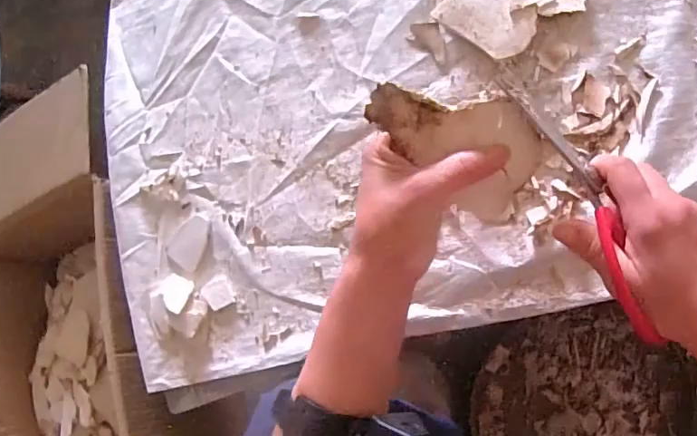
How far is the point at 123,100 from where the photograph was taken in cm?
69.4

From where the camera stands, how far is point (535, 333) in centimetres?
70.7

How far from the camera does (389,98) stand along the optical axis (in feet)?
1.032

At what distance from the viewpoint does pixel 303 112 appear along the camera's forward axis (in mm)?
576

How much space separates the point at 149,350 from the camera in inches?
23.44

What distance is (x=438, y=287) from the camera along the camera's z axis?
1.583ft

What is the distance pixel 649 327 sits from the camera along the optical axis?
27.3 centimetres

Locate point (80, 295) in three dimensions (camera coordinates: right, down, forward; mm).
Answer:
(-443, 107, 833)

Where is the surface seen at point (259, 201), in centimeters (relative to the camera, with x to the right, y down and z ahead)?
(-9.2, -1.9, 57.3)

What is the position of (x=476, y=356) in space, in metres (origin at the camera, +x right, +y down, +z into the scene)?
(0.174, 0.187, 0.726)

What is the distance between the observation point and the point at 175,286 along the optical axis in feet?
1.921

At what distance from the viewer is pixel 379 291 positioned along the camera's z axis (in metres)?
0.330
